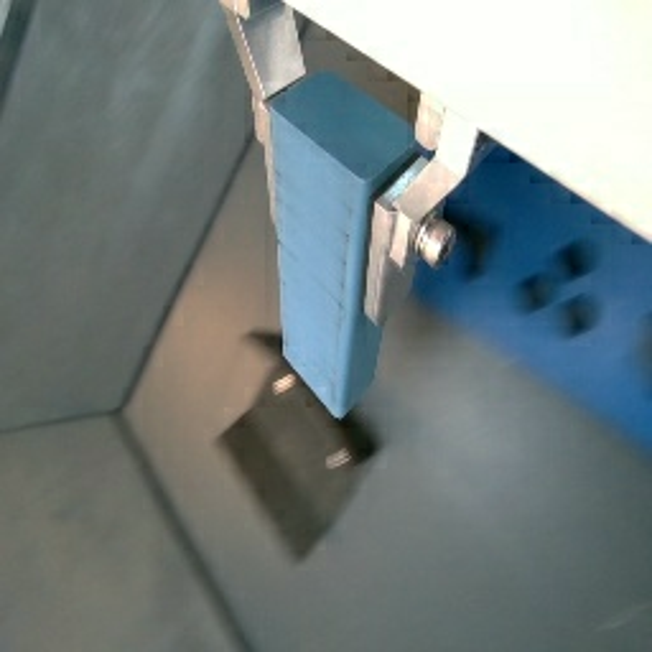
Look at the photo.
**What distance separates the spot at pixel (388, 587) from the camera? Use a full sentence.**
The distance from the camera to the spot at pixel (388, 587) is 351 millimeters.

**What's the z-distance of the spot at pixel (317, 556) from the camera? Use a full sentence.**
Relative to the camera, the spot at pixel (317, 556) sits at a depth of 383 millimeters.

**camera to the spot at pixel (617, 477) distance pls
Use a full sentence.**
The spot at pixel (617, 477) has a depth from the camera of 281 millimeters.

**Give me the range from the camera to the spot at pixel (574, 403). Use a full sentence.**
The range from the camera to the spot at pixel (574, 403) is 293 millimeters.

**What is the depth value of the spot at pixel (194, 357)? Use a full sentence.**
The picture puts the spot at pixel (194, 357) at a depth of 455 millimeters.

**What's the distance to the spot at pixel (49, 559) from the camera position? Use a full sentence.**
The distance from the camera to the spot at pixel (49, 559) is 425 millimeters.

**need distance the spot at pixel (49, 559) to the spot at pixel (317, 556)
Use a full sentence.**
Measured point to point, the spot at pixel (49, 559) and the spot at pixel (317, 556) are 293 millimeters apart.

**depth of the spot at pixel (171, 431)
Use a full sentence.**
From the viewpoint of this photo, the spot at pixel (171, 431) is 468 millimeters away.

